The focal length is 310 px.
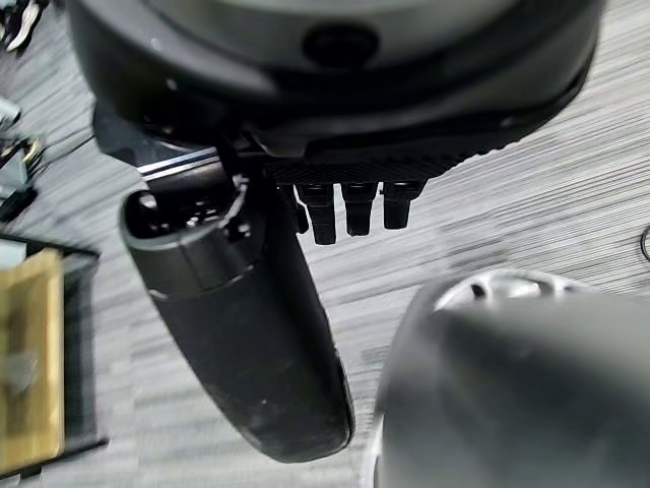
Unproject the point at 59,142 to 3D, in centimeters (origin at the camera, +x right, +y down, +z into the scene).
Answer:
(-95.8, -40.3, 111.2)

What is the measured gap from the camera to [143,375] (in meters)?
0.82

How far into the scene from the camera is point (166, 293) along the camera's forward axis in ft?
0.19

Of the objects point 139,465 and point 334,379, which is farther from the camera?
point 139,465

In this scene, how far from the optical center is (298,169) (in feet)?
0.21

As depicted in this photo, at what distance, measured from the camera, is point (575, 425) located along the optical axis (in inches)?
4.65

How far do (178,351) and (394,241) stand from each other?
620mm

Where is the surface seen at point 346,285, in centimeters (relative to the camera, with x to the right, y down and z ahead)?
(4.8, 6.5, 63.8)

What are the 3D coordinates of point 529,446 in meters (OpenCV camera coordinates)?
(0.079, 0.074, 0.118)

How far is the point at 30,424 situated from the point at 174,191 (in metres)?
1.12

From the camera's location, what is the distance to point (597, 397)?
125 mm

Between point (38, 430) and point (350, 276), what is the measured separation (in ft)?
2.93

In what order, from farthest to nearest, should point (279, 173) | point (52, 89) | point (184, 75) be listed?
point (52, 89) → point (279, 173) → point (184, 75)

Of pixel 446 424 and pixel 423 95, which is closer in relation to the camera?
pixel 423 95

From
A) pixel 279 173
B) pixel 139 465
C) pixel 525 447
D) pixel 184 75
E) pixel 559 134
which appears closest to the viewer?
pixel 184 75

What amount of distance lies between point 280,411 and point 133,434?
978 mm

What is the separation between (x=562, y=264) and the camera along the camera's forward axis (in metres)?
0.50

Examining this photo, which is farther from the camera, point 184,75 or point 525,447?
point 525,447

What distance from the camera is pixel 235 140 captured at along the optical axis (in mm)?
54

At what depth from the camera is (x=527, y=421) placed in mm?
124

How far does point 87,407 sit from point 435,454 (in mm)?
1091

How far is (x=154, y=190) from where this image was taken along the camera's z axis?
5.6cm

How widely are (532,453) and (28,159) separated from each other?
1600 millimetres
